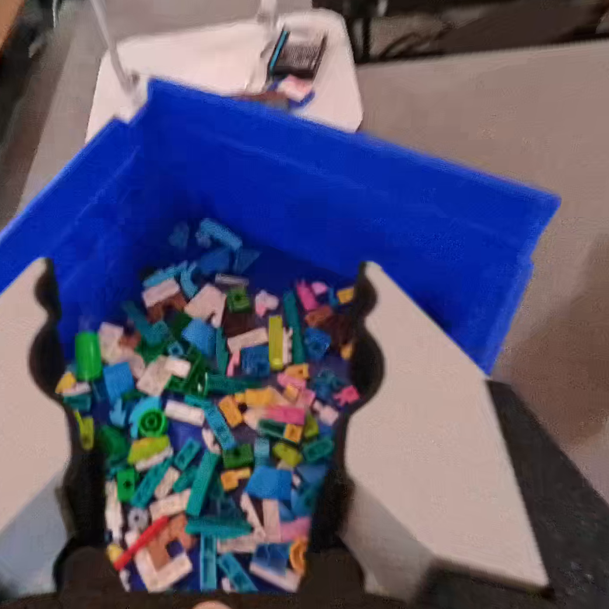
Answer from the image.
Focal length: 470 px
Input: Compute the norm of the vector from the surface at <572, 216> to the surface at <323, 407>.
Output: approximately 0.204 m
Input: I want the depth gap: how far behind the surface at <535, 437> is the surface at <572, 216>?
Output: approximately 0.253 m
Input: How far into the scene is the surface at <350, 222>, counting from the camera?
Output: approximately 0.272 m
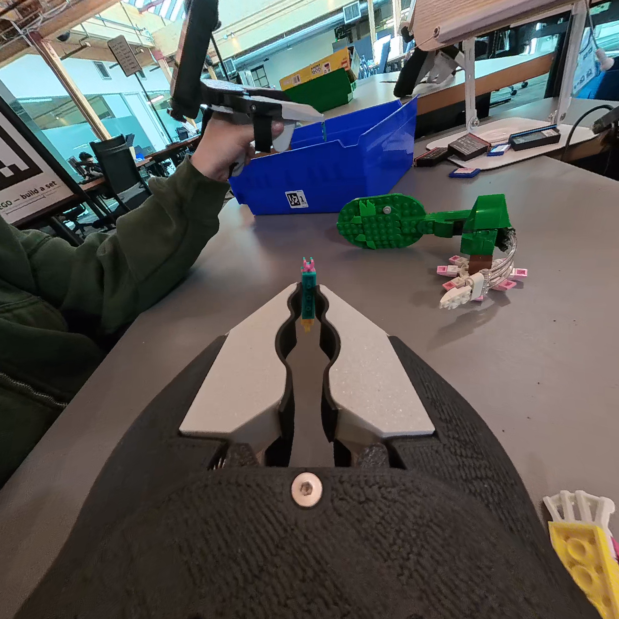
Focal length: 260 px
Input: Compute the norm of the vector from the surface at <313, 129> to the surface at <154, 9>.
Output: approximately 7.483 m
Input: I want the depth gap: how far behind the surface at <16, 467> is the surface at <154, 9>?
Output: approximately 4.701 m
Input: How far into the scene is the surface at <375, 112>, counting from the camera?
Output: approximately 0.467 m
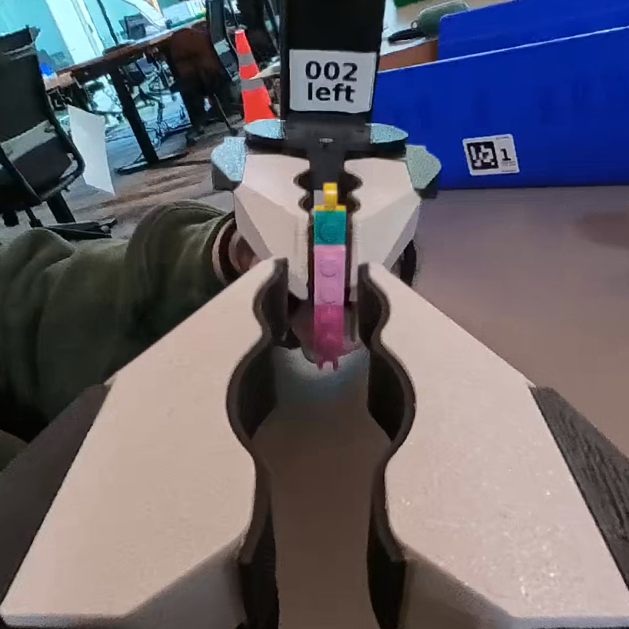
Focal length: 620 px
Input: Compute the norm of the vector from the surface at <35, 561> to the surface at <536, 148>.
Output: approximately 0.439 m
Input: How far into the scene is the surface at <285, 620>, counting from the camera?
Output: approximately 0.213 m
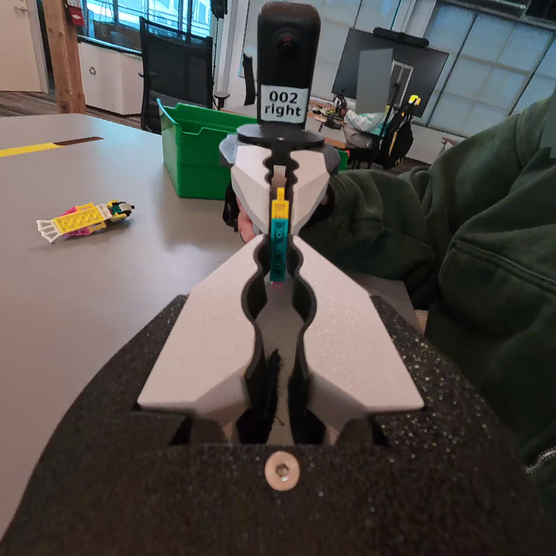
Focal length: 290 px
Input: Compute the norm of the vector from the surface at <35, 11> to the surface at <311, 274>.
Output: approximately 5.756 m
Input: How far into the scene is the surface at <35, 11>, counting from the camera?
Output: approximately 3.596 m
